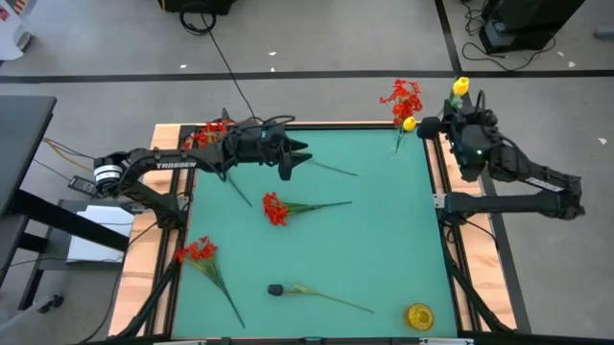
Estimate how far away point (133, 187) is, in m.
0.752
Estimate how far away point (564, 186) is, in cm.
68.3
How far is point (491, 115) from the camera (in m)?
0.733
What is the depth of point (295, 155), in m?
0.816
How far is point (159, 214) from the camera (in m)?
0.888
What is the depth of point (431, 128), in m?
0.730
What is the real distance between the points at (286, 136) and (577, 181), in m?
0.708
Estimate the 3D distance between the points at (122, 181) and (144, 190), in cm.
13.6
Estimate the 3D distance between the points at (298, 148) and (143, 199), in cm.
44.1
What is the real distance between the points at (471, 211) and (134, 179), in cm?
89.7
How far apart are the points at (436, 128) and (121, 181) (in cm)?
73.0
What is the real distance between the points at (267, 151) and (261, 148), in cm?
2.0
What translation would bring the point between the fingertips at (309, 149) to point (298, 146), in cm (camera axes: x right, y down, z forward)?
-3.1, -1.2, 1.2
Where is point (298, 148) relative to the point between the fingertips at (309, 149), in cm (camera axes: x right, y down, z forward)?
-3.1, -0.7, 1.7
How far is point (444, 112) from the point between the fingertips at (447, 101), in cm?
3.7
